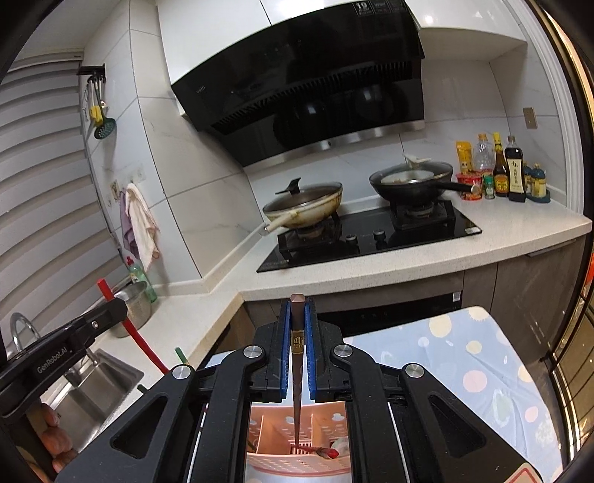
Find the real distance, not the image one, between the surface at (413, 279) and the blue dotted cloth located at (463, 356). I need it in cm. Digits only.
26.1

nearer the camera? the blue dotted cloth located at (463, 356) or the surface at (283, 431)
surface at (283, 431)

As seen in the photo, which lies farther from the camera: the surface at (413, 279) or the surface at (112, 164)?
surface at (112, 164)

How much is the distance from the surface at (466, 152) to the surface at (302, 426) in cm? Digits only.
115.9

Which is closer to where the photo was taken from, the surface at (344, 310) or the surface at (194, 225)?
surface at (344, 310)

